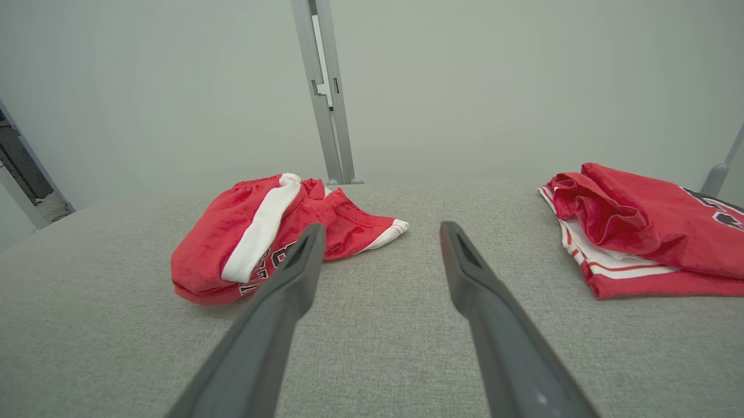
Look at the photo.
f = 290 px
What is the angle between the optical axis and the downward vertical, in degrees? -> ~60°
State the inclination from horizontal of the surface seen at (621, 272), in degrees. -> ~5°
